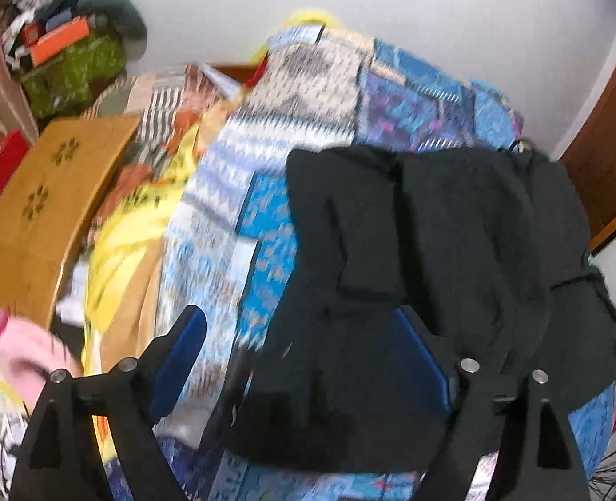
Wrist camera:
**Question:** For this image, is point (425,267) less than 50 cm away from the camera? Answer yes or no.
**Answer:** Yes

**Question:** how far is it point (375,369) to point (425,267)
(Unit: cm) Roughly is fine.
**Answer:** About 11 cm, straight-line.

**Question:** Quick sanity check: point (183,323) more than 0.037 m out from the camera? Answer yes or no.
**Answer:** Yes

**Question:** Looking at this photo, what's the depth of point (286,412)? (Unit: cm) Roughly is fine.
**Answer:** That's 22 cm.

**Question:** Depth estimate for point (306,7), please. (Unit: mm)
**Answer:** I'd say 864 mm.

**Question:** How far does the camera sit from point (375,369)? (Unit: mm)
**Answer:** Approximately 232 mm.

